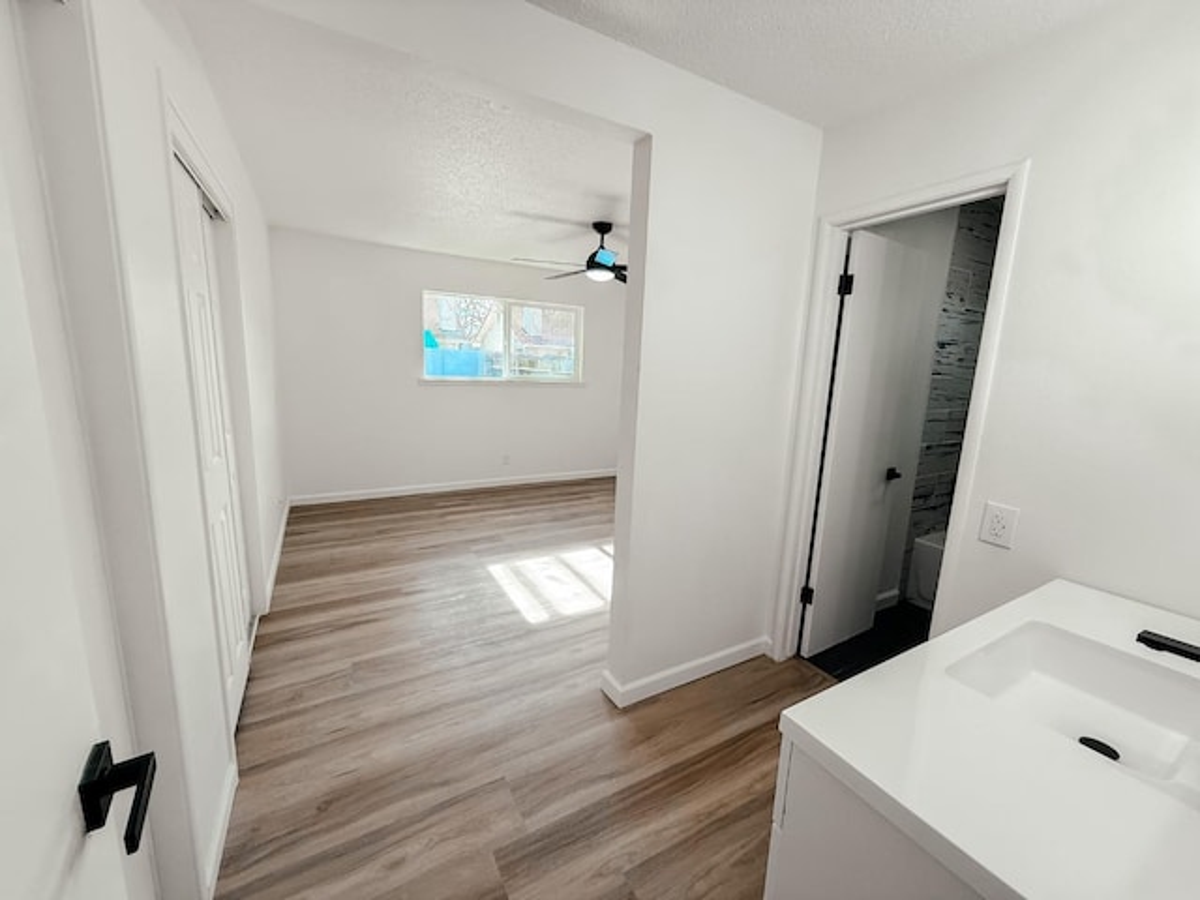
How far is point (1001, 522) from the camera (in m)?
1.607
